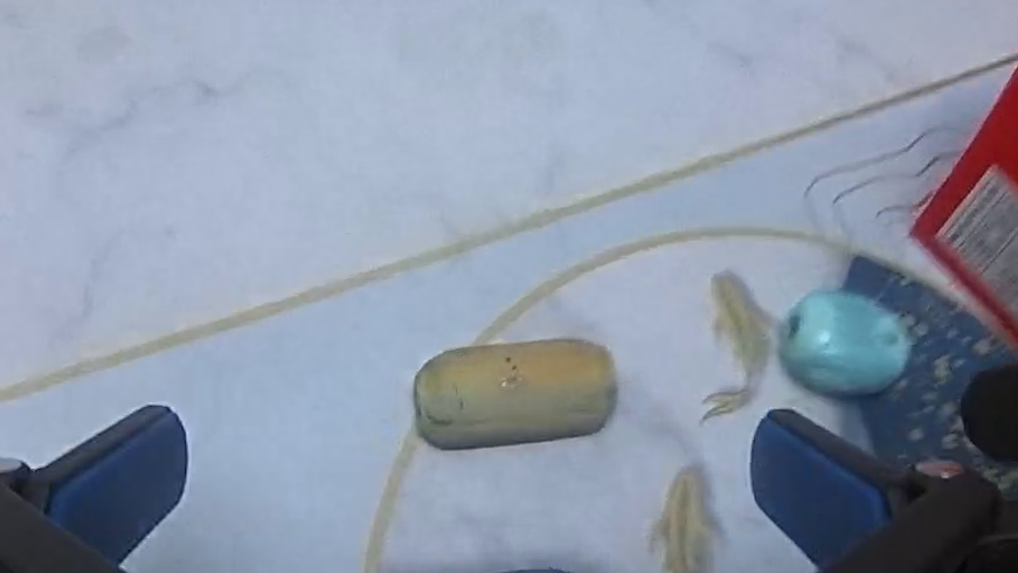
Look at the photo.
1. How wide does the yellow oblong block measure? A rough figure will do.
1 inch
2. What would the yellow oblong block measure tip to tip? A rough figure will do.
2 inches
